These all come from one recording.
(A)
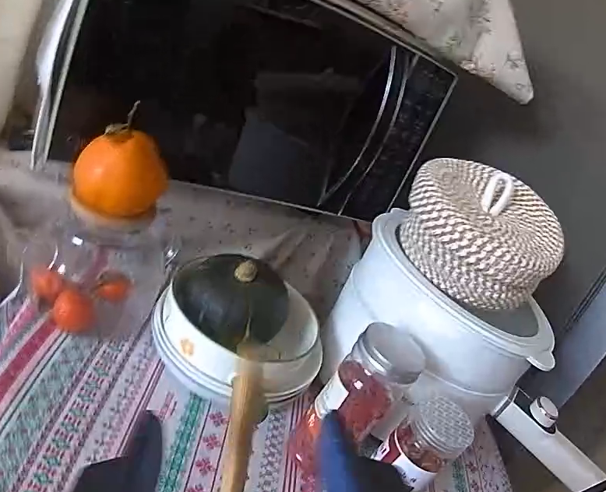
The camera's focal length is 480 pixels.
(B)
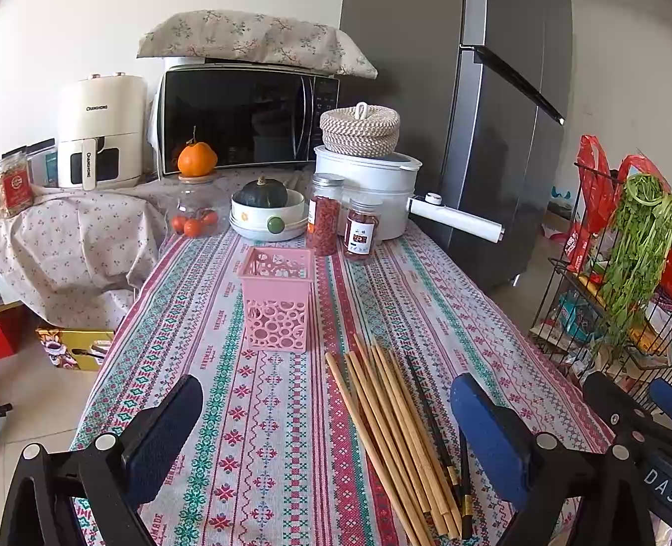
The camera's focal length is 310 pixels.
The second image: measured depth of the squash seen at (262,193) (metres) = 0.575
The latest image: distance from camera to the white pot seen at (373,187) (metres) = 0.568
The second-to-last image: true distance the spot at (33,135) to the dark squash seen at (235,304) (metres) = 0.338
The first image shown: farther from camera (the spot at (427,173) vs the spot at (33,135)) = spot at (33,135)
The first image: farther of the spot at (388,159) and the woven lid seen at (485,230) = spot at (388,159)
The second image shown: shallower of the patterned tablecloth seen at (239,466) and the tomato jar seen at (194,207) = patterned tablecloth
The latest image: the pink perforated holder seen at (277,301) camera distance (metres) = 0.309
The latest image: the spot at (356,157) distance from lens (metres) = 0.551
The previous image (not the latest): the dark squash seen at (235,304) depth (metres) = 0.415
